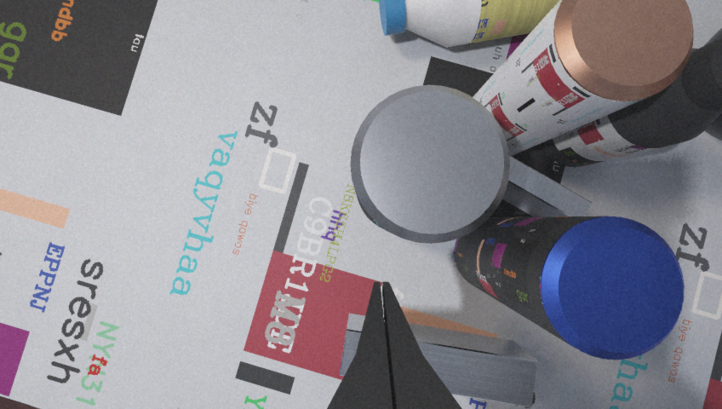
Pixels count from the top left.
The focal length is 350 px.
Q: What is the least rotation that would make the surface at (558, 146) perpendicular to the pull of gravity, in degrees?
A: 89 degrees
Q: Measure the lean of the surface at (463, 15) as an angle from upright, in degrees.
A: 40 degrees
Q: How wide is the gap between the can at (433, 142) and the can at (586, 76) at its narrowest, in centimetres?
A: 2.8cm
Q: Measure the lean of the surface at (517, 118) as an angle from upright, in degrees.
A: 0 degrees
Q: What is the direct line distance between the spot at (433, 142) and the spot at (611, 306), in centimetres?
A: 8.8cm
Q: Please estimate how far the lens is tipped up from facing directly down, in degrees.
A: 2 degrees
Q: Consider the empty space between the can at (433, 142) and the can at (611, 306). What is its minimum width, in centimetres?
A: 2.2cm
